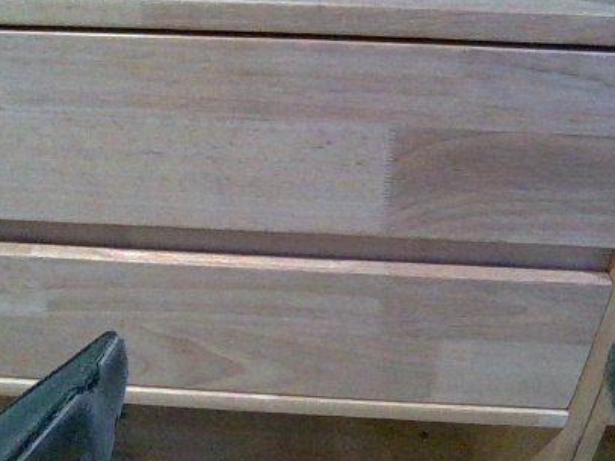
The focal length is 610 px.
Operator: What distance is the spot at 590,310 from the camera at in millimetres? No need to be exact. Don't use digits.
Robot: four hundred thirty-nine millimetres
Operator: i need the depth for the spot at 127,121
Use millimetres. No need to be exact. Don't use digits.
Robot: three hundred eighty-two millimetres
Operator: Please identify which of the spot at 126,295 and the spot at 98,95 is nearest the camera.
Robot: the spot at 98,95
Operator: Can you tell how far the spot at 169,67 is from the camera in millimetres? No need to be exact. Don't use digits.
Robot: three hundred sixty-one millimetres
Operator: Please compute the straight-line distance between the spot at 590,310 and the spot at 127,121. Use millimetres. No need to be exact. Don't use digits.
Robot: three hundred fifty millimetres
